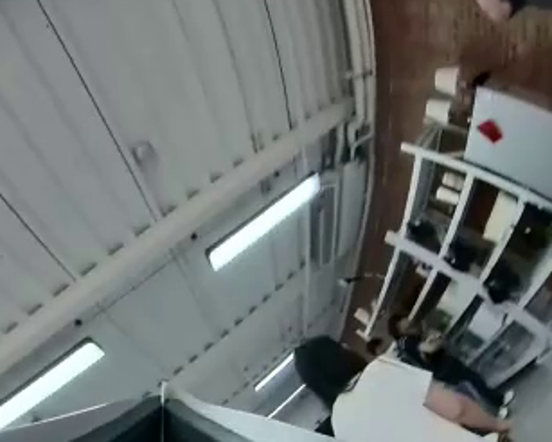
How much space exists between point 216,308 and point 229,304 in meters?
0.18

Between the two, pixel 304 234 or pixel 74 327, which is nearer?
pixel 74 327

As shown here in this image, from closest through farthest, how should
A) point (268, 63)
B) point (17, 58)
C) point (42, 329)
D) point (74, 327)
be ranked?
1. point (17, 58)
2. point (42, 329)
3. point (74, 327)
4. point (268, 63)

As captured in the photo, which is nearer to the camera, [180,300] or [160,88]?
[160,88]

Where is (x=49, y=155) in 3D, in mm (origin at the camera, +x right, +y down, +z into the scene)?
(-1145, -408, 1108)

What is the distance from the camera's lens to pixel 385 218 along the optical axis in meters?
3.60

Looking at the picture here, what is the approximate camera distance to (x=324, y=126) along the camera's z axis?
8.837 feet

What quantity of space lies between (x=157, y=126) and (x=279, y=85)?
3.793ft

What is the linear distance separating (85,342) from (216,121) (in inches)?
69.82

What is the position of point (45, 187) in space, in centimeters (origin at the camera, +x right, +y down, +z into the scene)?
(-121.0, -23.6, 113.5)

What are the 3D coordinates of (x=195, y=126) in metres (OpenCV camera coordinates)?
(-0.511, -0.657, 1.801)

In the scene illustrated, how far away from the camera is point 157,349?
2.29 metres

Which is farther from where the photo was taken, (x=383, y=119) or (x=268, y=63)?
(x=383, y=119)

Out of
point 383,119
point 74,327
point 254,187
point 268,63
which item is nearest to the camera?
point 74,327

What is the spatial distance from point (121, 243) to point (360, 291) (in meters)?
3.85

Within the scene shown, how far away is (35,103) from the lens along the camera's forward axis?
0.98 meters

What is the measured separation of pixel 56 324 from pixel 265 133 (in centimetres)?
217.1

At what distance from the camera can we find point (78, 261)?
4.630ft

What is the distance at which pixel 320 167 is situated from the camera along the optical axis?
10.470 feet

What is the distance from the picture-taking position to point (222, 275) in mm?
2584

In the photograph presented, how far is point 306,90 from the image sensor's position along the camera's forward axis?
8.438 ft

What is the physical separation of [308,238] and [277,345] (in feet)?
6.93

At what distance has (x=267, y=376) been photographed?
3.93 m
